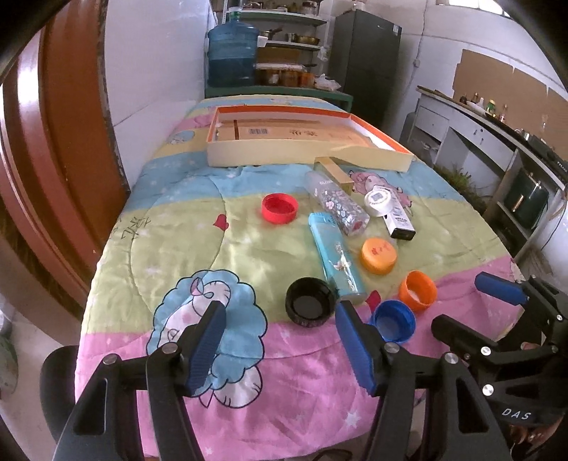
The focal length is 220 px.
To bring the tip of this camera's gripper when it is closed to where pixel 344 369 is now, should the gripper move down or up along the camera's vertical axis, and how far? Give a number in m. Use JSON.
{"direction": "down", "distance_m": 0.033}

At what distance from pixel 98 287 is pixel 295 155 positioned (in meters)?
0.244

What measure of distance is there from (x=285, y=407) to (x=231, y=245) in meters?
0.115

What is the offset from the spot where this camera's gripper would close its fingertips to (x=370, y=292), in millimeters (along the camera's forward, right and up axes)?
(10, 62, 4)

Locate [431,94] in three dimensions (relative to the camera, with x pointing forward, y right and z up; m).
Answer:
(0.901, 0.983, 1.005)

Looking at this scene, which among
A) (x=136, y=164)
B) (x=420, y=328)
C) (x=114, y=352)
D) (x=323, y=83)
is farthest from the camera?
(x=323, y=83)

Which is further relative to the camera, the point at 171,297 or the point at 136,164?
the point at 136,164

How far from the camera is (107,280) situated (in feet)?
0.404

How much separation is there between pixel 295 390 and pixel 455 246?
21.9 centimetres

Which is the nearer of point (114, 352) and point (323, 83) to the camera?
point (114, 352)

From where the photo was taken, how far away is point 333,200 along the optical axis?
7.27 inches

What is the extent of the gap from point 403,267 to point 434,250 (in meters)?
0.055

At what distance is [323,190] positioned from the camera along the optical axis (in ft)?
0.637

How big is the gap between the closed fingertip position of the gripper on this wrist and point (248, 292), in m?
0.022

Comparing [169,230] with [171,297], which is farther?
[169,230]

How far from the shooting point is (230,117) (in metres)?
0.378

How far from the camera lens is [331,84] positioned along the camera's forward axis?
950 millimetres

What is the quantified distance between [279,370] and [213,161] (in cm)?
22.2

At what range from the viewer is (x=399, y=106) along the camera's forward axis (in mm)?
1745

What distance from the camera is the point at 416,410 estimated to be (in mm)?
82

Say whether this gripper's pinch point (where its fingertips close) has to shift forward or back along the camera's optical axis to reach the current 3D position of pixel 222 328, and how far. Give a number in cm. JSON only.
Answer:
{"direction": "back", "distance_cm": 2.2}

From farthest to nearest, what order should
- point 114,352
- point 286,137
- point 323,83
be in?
point 323,83
point 286,137
point 114,352

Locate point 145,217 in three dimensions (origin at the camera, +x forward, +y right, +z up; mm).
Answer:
(172, -126, 28)

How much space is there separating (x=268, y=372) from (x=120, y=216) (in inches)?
7.70

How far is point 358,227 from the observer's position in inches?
6.93

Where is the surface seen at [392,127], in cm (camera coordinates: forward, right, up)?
(195.0, 125.8, 136.4)

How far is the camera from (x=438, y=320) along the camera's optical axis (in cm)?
11.1
